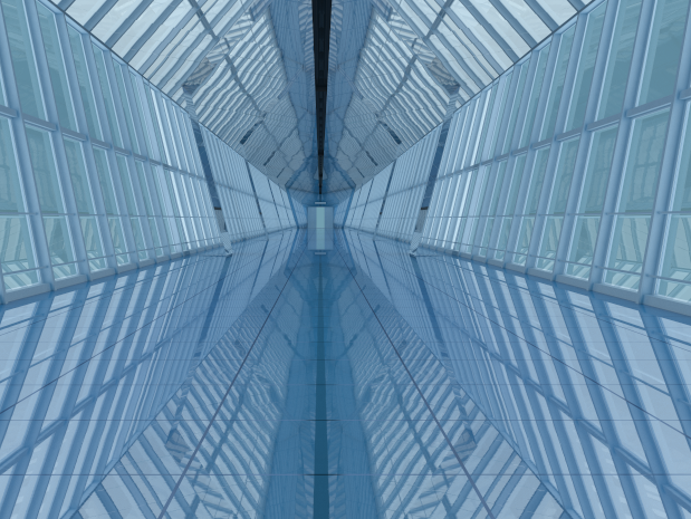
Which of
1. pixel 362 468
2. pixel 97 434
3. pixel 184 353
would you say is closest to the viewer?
pixel 362 468

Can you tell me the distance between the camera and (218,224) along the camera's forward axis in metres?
25.4

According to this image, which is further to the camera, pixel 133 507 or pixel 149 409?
pixel 149 409

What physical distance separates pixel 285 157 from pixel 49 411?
150 feet

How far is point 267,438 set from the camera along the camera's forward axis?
4.44 metres

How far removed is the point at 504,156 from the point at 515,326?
13.6 metres

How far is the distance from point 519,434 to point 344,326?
4305mm

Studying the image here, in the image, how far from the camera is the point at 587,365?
6537 millimetres

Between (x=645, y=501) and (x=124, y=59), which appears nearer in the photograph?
(x=645, y=501)

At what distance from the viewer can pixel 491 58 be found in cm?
2110

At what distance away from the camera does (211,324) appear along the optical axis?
29.3ft

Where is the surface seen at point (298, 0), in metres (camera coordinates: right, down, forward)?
(-0.60, -3.21, 12.08)

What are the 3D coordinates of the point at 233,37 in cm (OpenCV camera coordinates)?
(-190, -359, 1593)

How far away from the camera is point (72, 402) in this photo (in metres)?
5.22

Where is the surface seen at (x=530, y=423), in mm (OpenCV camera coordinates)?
(819, 670, 4759)

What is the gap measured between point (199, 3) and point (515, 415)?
10052mm

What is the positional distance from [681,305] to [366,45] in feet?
25.0

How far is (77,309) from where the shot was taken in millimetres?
10275

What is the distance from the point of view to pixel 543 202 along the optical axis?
17.1 metres

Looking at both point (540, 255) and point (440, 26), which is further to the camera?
point (540, 255)

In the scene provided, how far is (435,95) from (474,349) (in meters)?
20.2

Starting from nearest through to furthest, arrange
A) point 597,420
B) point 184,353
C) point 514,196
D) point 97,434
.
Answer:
point 97,434 < point 597,420 < point 184,353 < point 514,196

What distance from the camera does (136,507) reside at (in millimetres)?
3437
